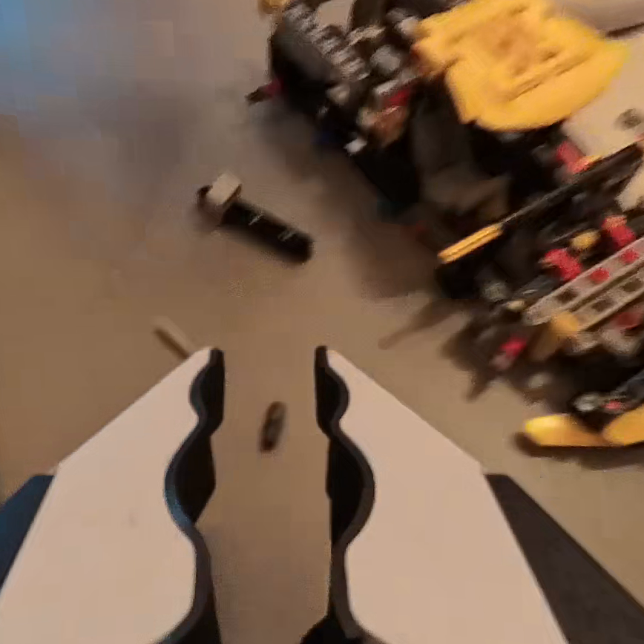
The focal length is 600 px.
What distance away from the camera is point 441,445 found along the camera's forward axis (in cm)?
10.1

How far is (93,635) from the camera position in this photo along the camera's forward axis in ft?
0.20

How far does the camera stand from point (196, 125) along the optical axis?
0.973 feet

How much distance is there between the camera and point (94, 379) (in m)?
0.22

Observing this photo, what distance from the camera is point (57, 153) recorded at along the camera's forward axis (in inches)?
10.91

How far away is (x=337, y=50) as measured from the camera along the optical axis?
0.27m

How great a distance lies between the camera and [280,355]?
0.762 feet
